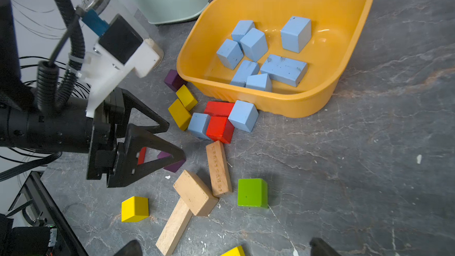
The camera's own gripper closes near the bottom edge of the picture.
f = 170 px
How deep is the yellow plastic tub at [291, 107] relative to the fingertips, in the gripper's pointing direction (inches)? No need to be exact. around 5 in
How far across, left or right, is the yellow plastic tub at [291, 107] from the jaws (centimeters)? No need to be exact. right: 8 cm
